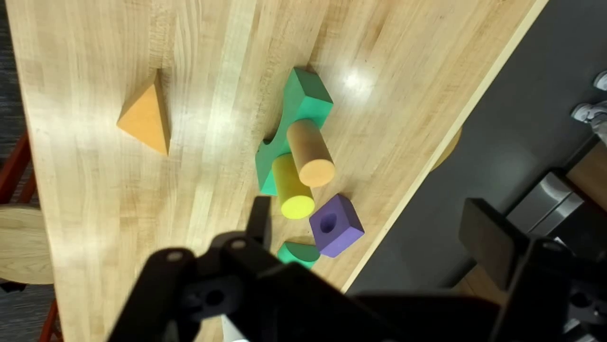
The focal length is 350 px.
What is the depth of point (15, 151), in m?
1.070
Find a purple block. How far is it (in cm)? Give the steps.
Pixel: (343, 227)
Endpoints: (315, 243), (355, 210)
Apparent size = sqrt((355 - 315)**2 + (243 - 210)**2) = 52 px
Real size ~ 8.8 cm
Depth = focal length * real size / apparent size = 350 * 8.8 / 52 = 59.2 cm
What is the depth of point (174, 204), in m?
0.535
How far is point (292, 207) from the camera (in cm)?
38.4
